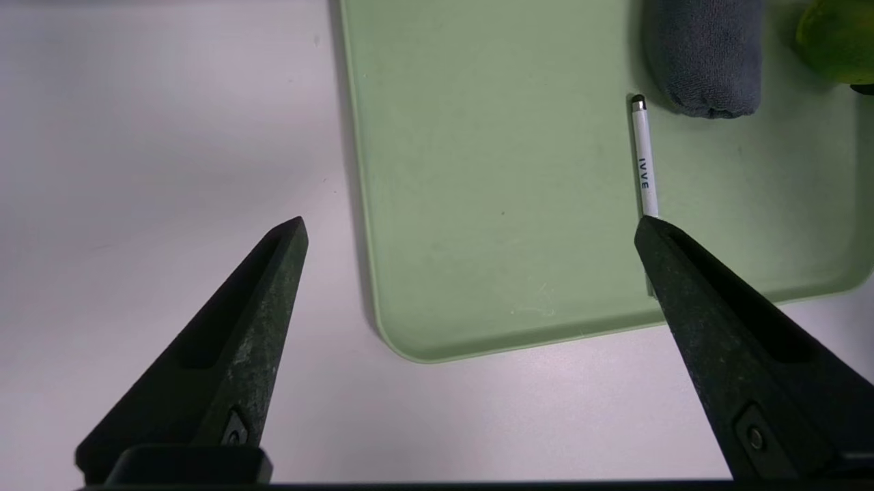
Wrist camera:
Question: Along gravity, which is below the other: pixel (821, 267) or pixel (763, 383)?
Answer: pixel (821, 267)

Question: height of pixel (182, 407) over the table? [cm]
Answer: 20.5 centimetres

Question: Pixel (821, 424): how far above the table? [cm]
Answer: 22.4 centimetres

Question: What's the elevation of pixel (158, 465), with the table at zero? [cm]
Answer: 21.4 centimetres

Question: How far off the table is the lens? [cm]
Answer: 27.5 centimetres

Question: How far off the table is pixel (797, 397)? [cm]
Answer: 22.0 centimetres

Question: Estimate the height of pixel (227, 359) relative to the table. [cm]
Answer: 19.6 centimetres

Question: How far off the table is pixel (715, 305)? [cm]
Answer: 20.0 centimetres

